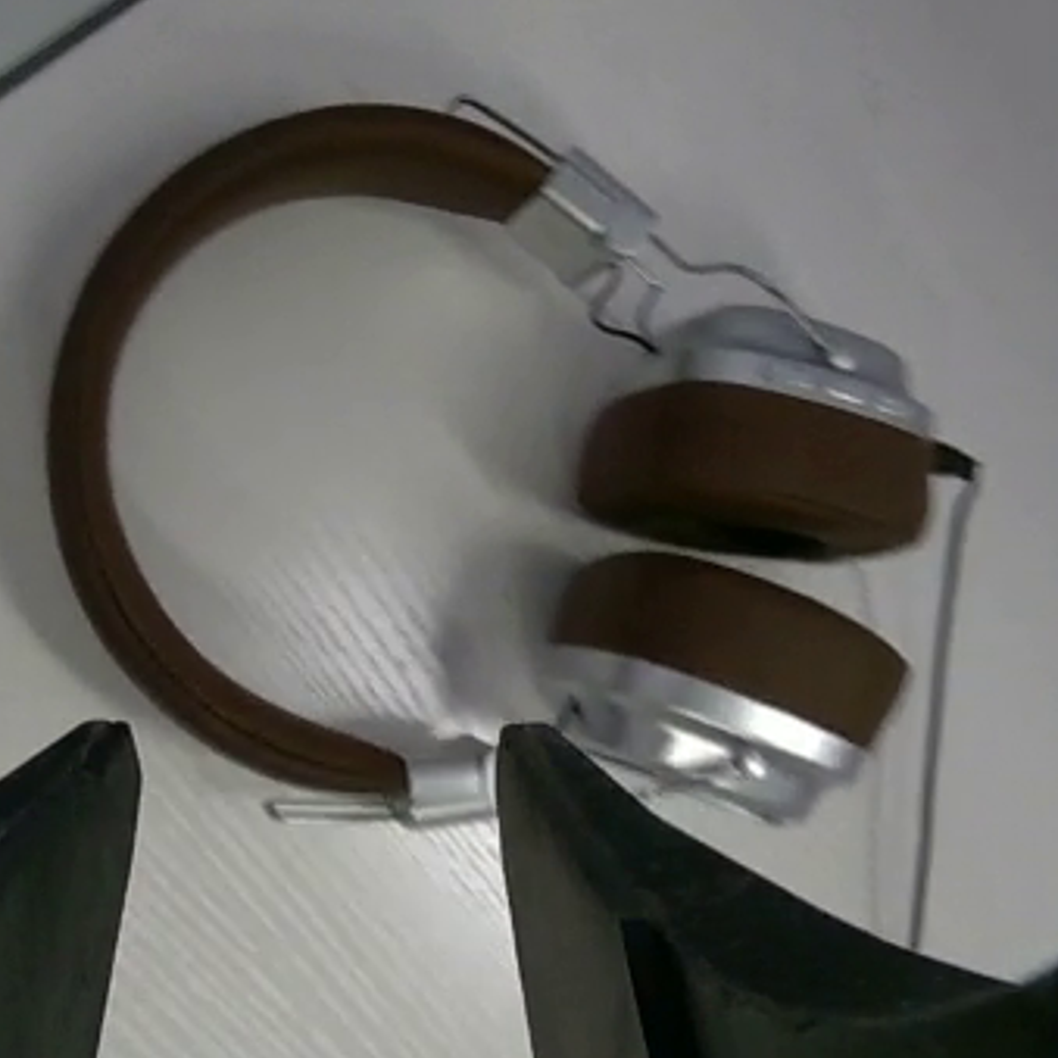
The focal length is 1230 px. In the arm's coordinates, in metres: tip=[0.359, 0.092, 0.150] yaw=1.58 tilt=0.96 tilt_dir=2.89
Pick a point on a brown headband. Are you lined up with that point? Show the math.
Brown headband: at (422, 157)
Going straight down, the gripper lands at: (142, 701)
Error right in the picture ≈ 0.060 m
Error up in the picture ≈ 0.119 m
Picture right, in the arm's axes = (cos(yaw), sin(yaw)) = (cos(1.58), sin(1.58)) = (-0.009, 1.000)
Picture up, in the arm's axes = (-sin(yaw), cos(yaw)) = (-1.000, -0.009)
Move = error right × picture right + error up × picture up = 0.060 × (-0.009, 1.000) + 0.119 × (-1.000, -0.009) = (-0.120, 0.059) m
New position = tip + move = (0.359, 0.092) + (-0.120, 0.059) = (0.239, 0.151) m
Distance to move = √((-0.120)² + 0.059²) = 0.134 m
Lined up (within 0.02 m)? 0.134 ≥ 0.02, so no
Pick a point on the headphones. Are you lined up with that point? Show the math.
Headphones: at (706, 678)
Going straight down, the gripper lands at: (142, 701)
Error right in the picture ≈ 0.107 m
Error up in the picture ≈ 0.005 m
Picture right, in the arm's axes = (cos(yaw), sin(yaw)) = (cos(1.58), sin(1.58)) = (-0.009, 1.000)
Picture up, in the arm's axes = (-sin(yaw), cos(yaw)) = (-1.000, -0.009)
Move = error right × picture right + error up × picture up = 0.107 × (-0.009, 1.000) + 0.005 × (-1.000, -0.009) = (-0.006, 0.107) m
New position = tip + move = (0.359, 0.092) + (-0.006, 0.107) = (0.353, 0.199) m
Distance to move = √((-0.006)² + 0.107²) = 0.107 m
Lined up (within 0.02 m)? 0.107 ≥ 0.02, so no
